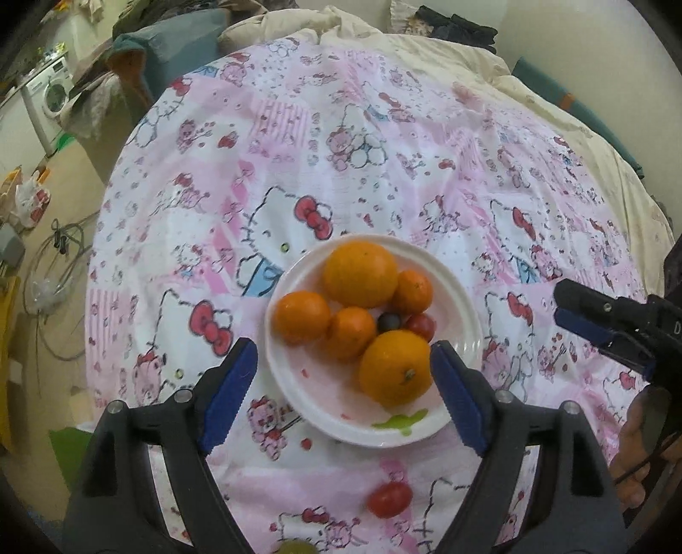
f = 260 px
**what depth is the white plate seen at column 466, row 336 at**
9.1 inches or so.

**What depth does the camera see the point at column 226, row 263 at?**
9.0 inches, roughly.

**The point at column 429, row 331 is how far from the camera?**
It's roughly 8.9 inches from the lens.

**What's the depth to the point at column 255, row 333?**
It's 8.2 inches away.

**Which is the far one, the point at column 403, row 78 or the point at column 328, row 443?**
The point at column 403, row 78 is further.

